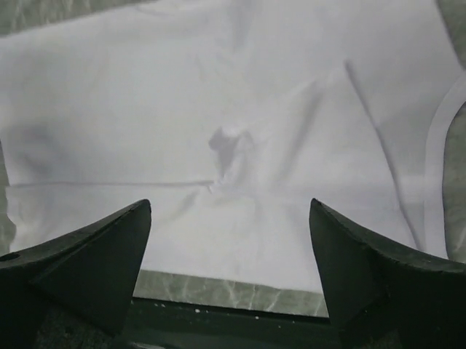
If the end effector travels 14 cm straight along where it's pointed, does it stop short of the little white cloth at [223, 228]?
nope

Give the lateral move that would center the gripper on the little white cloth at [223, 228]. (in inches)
left by 0.5 in

